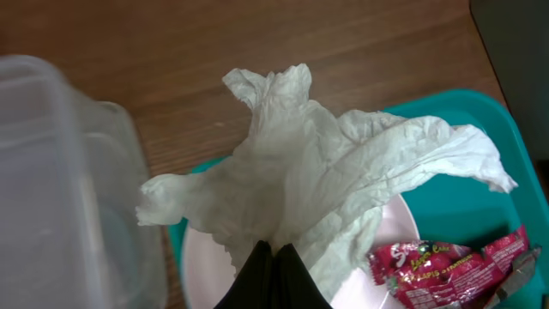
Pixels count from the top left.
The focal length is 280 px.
- the spot at (485, 199) depth from viewpoint (millimetres): 240
- camera range to the spot at (393, 69) (millimetres): 257
- more distant of the spot at (269, 222) / the spot at (371, 95): spot at (371, 95)
- depth at the spot at (531, 115) (millimetres): 235
- lens-to-spot at (402, 59) distance (millimetres): 258
- the spot at (248, 33) depth value (millimetres): 261
